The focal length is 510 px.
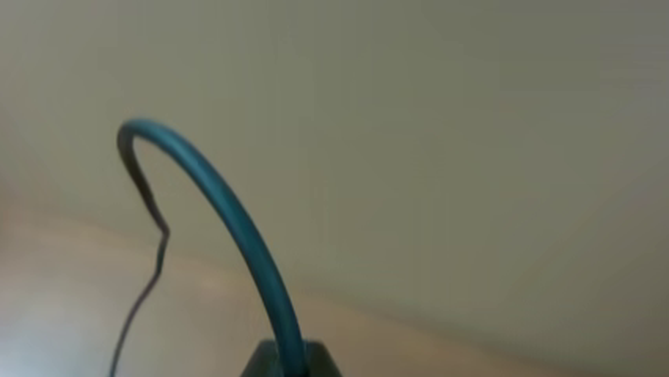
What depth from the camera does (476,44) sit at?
49.2cm

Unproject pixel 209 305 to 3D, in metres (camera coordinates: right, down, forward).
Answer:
(-0.175, 0.162, 0.701)

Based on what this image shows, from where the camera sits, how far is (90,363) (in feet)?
1.986

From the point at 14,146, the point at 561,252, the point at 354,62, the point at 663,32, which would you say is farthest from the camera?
the point at 14,146

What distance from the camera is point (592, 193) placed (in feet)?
1.811

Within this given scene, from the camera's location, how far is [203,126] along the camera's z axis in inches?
24.98

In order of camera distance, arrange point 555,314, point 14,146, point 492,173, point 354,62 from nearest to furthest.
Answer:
1. point 354,62
2. point 492,173
3. point 555,314
4. point 14,146

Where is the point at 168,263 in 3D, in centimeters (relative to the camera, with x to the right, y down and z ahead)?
(-25.1, 11.2, 75.4)

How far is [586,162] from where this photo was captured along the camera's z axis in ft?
1.750

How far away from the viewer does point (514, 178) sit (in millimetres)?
564

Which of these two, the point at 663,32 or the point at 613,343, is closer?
the point at 663,32

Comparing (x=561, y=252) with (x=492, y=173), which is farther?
(x=561, y=252)

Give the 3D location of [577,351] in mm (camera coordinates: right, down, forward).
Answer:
(311, 209, 686)

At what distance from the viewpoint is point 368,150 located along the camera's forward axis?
591mm

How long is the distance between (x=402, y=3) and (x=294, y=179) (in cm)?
25.7

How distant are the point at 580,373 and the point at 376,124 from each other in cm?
43.8

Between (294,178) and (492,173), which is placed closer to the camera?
(492,173)

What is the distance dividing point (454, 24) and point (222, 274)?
478mm

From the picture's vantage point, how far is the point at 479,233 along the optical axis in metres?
0.618

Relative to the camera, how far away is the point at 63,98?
2.204ft

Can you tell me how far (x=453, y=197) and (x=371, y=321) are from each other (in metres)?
0.230

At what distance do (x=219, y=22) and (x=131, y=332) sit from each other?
40.7cm

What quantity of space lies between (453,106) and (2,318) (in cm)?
62.2
